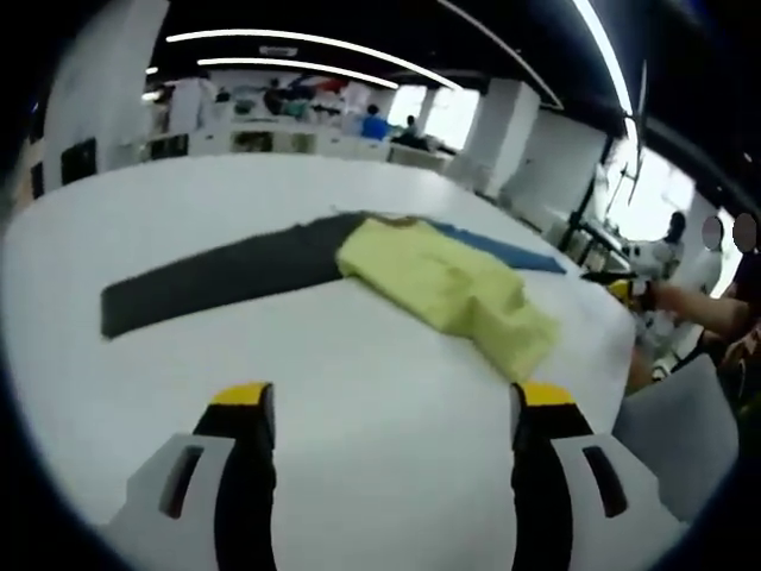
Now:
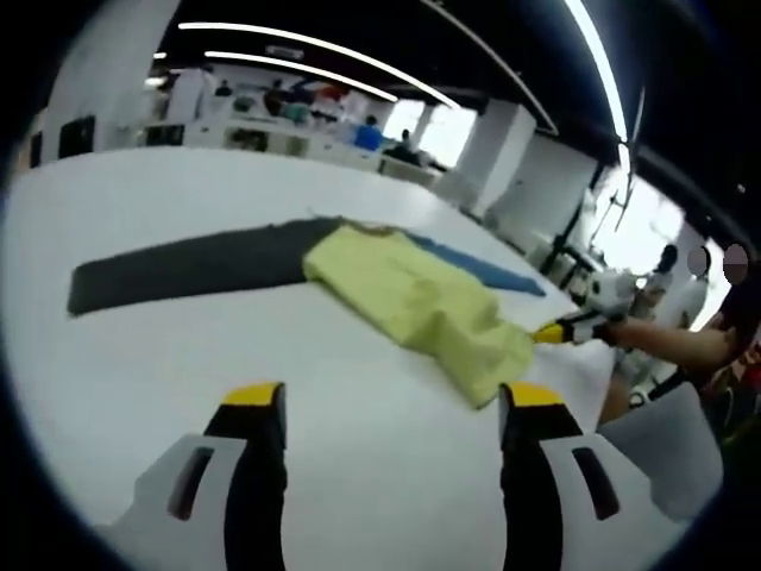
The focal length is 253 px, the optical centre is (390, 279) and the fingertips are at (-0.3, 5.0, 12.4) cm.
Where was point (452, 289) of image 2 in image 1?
[481, 274]
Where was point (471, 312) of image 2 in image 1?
[501, 295]
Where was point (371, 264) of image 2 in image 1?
[401, 255]
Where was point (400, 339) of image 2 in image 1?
[439, 326]
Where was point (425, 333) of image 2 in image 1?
[461, 319]
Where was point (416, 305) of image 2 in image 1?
[450, 292]
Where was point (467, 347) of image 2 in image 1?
[501, 329]
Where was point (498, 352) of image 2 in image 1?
[529, 332]
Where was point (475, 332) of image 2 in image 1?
[506, 314]
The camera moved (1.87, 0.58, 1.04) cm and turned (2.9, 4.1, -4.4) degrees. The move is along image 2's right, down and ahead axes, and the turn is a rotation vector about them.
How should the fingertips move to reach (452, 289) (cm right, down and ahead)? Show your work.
In image 1: (481, 274)
Lens distortion: small
Without the rotation = (481, 274) rotated by (-2.9, -4.1, 4.4) degrees = (461, 293)
Parallax in x = 461 - 452 = 9 px, too small to triangulate
Depth by eye ≈ 35.0 cm
Right of the camera ≈ 8.8 cm
Down from the camera ≈ 1.4 cm
From the fingertips = (right, down, depth) - fingertips = (8.8, 1.4, 35.0) - (-0.3, 5.0, 12.4) = (9.1, -3.6, 22.6) cm
Between the fingers? no
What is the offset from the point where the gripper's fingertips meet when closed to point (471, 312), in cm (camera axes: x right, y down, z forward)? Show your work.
In image 1: (501, 295)
Lens distortion: small
Without the rotation = (501, 295) rotated by (-2.9, -4.1, 4.4) degrees = (479, 315)
Parallax in x = 479 - 471 = 8 px, too small to triangulate
Depth by eye ≈ 31.9 cm
Right of the camera ≈ 10.6 cm
Down from the camera ≈ 4.3 cm
From the fingertips = (right, down, depth) - fingertips = (10.6, 4.3, 31.9) - (-0.3, 5.0, 12.4) = (10.9, -0.7, 19.5) cm
Between the fingers? no
